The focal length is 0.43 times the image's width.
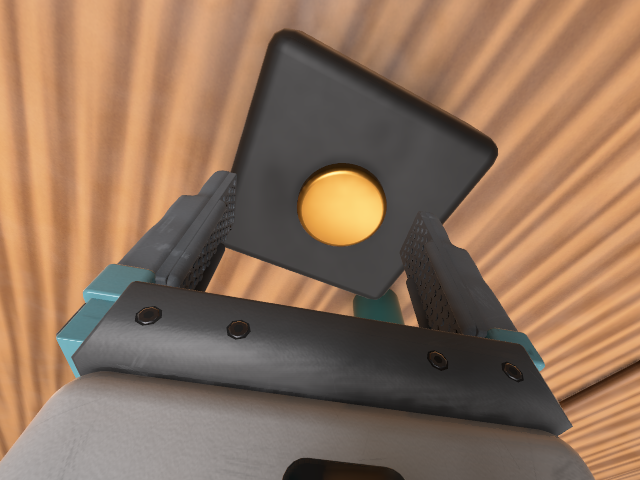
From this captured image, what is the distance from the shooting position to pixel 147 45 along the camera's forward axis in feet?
0.76

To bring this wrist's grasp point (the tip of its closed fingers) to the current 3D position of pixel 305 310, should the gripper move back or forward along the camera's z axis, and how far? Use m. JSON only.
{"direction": "back", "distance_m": 0.085}

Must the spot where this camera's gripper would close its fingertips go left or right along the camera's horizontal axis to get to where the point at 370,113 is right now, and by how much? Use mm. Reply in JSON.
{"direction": "right", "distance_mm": 27}

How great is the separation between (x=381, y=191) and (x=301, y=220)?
58 mm

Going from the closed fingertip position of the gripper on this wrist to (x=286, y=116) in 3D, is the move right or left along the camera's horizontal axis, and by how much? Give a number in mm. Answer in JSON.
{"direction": "left", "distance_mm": 22}

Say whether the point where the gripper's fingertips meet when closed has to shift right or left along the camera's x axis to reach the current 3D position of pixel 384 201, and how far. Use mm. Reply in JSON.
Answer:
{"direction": "right", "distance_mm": 40}

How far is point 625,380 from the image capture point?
0.45 metres

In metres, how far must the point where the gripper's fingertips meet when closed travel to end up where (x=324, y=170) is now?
0.05

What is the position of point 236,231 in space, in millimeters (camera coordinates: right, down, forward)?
(-64, -6, 223)

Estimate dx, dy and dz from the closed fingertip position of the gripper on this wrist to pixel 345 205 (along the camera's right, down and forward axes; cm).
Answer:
(1.5, -1.1, 4.4)

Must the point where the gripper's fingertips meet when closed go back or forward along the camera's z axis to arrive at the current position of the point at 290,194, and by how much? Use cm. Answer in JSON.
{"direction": "forward", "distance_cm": 5.1}

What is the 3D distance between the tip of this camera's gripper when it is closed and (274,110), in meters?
0.07

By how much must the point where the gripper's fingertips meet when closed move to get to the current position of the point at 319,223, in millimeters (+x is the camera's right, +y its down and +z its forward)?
(-3, 1, 52)

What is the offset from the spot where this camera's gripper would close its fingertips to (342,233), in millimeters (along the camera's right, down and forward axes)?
(14, 8, 57)

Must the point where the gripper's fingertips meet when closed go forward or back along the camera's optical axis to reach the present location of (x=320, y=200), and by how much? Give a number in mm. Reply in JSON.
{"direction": "forward", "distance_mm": 42}

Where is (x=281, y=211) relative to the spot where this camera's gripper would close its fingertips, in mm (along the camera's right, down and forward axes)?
(-30, -8, 59)

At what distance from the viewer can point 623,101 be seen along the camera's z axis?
0.24 m

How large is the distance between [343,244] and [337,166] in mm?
58

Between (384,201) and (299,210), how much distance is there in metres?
0.06

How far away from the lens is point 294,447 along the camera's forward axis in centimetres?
4.5
